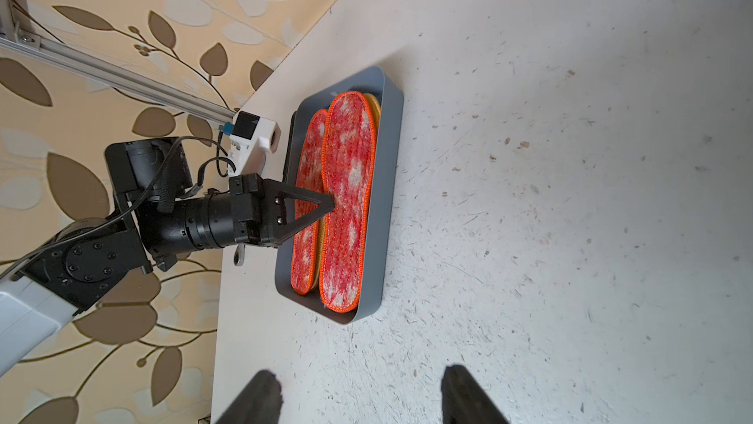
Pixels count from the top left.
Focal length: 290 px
left or right of the gripper, the shallow blue-grey plastic storage box near <387, 193>? Answer in a sentence. -> To line up with the shallow blue-grey plastic storage box near <387, 193>, the gripper must shift right.
From the tips of the fingers, how far forward along the approach axis is the shallow blue-grey plastic storage box near <387, 193>? No need to be exact. Answer in a sentence. -> The fingertips would draw even with the shallow blue-grey plastic storage box near <387, 193> after a forward move of 0.23 metres.
